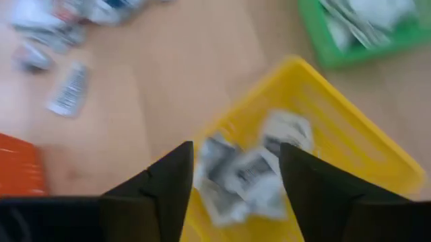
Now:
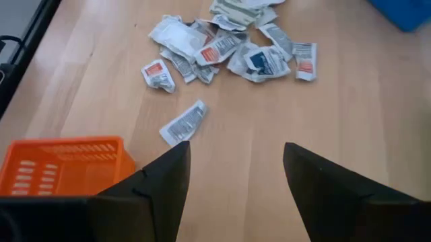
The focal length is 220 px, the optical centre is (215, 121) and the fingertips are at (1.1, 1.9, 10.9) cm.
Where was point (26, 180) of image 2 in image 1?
out of view
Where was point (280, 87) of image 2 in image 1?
[147, 16]
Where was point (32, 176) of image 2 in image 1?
out of view
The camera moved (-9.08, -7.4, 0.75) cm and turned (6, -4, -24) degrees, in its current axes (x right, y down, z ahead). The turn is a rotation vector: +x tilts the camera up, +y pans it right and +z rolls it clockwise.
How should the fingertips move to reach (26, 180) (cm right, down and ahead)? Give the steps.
Match in image 1: out of view, so can't triangulate
Depth ≈ 21.3 cm
Right of the camera ≈ -18.6 cm
Down from the camera ≈ 5.8 cm
From the fingertips = (right, down, depth) - fingertips = (-18.6, 5.8, 21.3) - (1.1, 1.9, 10.9) = (-19.7, 3.9, 10.4) cm
Between the fingers? no
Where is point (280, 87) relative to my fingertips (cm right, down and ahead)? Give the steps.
Match in image 1: (147, 16)
Lens distortion: small
Corrected for the turn = (147, 16) rotated by (-6, 4, 24) degrees = (207, 29)
Parallax in x = 207 - 280 = -73 px
Pixels from centre = 207 - 215 = -8 px
Depth = (focal length * move right - pixels from centre * move ahead) / parallax = (220 * (-9.08) - (-8) * 0.75) / (-73) = (-1997.6 - (-6)) / (-73) = -1991.6 / (-73) = 27.3 cm
Right of the camera = (x - centre x) * depth / focal length = (280 - 215) * 27.3 / 220 = 8.1 cm
Down from the camera = (y - centre y) * depth / focal length = (87 - 121) * 27.3 / 220 = -4.2 cm
From the fingertips = (right, down, depth) - fingertips = (8.1, -4.2, 27.3) - (1.1, 1.9, 10.9) = (7.0, -6.1, 16.4) cm
Between the fingers? no
